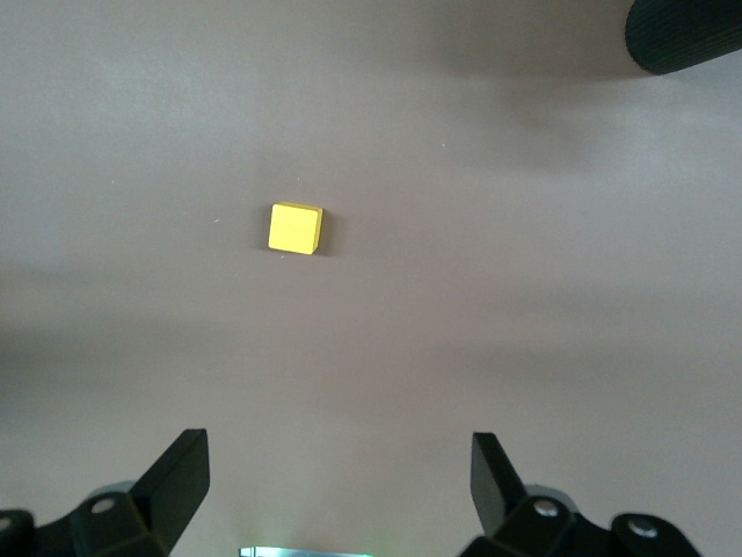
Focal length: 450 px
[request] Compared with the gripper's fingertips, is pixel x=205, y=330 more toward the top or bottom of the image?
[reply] top
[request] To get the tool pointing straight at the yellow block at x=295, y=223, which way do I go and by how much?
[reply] left by 7.3 cm and up by 8.3 cm
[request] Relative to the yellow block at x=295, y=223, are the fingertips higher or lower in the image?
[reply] lower
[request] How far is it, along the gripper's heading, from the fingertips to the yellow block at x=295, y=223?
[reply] 34.3 cm
